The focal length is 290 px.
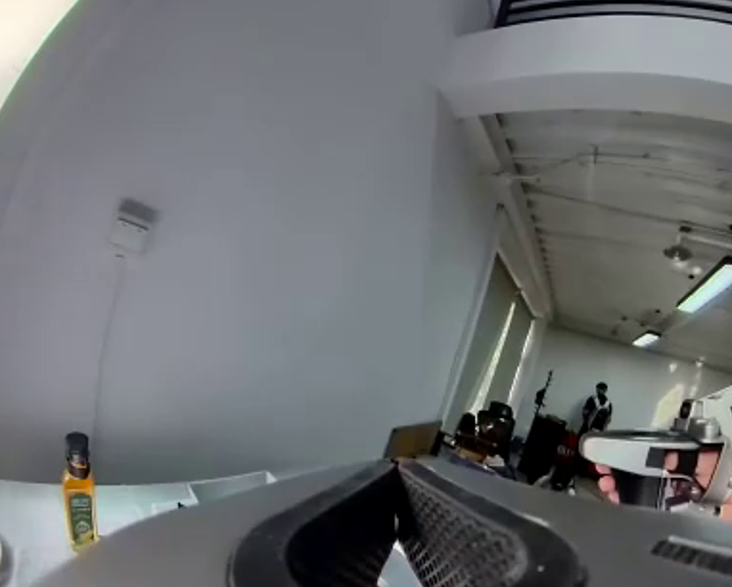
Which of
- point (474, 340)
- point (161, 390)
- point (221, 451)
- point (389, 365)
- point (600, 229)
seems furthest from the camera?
point (474, 340)

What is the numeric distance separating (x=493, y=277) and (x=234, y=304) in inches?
102.94

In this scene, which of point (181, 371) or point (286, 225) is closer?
point (181, 371)

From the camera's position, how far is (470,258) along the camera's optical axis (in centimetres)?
180.8

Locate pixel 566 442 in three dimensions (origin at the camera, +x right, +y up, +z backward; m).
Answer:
(2.721, -2.006, -3.087)

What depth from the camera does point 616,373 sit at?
3.66m

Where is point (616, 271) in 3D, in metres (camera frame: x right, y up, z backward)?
(2.642, 0.297, -2.449)

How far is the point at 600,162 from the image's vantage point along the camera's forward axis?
4.649 ft

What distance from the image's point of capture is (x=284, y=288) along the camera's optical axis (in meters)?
0.85

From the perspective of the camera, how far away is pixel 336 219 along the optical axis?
3.115ft

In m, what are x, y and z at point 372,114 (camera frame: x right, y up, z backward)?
(0.014, 0.653, -0.978)

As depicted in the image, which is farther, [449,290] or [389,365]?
[449,290]

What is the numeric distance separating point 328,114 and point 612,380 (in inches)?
212.70

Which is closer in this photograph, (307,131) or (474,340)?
(307,131)

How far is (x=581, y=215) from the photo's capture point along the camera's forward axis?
6.535 ft

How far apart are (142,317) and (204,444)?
1.267ft

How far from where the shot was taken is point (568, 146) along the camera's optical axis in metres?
1.46

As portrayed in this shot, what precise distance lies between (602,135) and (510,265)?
1783mm

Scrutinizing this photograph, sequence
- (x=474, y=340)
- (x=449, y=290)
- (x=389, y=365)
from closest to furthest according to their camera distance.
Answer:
(x=389, y=365), (x=449, y=290), (x=474, y=340)

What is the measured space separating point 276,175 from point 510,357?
4.15m

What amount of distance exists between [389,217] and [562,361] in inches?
187.85

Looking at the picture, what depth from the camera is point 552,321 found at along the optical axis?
178.99 inches

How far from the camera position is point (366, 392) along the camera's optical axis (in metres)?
1.22
